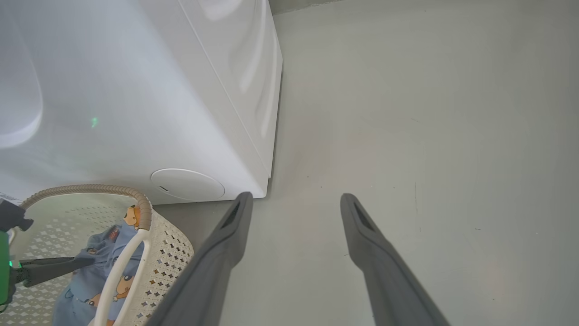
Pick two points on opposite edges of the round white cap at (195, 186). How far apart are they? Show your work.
Actual span ≈ 10.7 cm
Endpoints: (151, 176), (224, 194)
Span in the image = √((224 - 151)² + (194 - 176)²) = 75 px
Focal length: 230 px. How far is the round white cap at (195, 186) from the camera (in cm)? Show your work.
Distance = focal length × actual span / span in the image = 230 × 10.7 / 75 = 32.8 cm
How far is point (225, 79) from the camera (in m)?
0.255
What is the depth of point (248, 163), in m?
0.307
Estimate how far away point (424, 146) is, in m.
0.378
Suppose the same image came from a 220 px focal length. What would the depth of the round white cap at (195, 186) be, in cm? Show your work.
Distance = focal length × actual span / span in the image = 220 × 10.7 / 75 = 31.4 cm
